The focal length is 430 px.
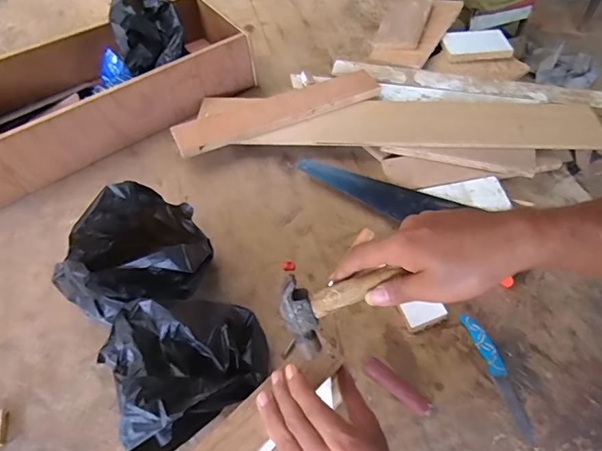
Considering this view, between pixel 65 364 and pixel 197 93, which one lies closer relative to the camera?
pixel 65 364

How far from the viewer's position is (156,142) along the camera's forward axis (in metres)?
0.852

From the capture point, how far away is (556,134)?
0.763m

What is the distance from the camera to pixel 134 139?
2.766 feet

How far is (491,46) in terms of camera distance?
0.947m

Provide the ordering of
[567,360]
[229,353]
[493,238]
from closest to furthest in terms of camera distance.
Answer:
[493,238], [229,353], [567,360]

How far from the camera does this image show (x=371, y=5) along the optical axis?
3.670 ft

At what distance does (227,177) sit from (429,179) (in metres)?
0.366

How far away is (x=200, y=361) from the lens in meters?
0.499

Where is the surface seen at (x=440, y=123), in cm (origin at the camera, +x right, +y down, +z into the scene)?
(26.2, -19.1, 77.7)

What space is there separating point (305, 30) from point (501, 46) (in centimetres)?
47.0

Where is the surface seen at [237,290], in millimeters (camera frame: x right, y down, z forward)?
(-93, 99, 663)

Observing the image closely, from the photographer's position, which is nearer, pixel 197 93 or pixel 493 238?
pixel 493 238

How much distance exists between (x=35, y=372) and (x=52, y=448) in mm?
106

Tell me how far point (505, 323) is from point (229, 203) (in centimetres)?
48.7

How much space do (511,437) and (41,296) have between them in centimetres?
68.7

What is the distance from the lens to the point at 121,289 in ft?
1.863

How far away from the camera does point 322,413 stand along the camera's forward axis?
391mm

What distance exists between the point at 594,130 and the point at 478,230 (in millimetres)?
632

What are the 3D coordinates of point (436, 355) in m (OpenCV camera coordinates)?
(0.193, 0.184, 0.584)

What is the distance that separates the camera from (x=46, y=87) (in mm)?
892

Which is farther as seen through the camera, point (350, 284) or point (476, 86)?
point (476, 86)

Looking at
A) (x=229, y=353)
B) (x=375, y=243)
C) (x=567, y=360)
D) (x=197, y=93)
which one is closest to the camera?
(x=375, y=243)
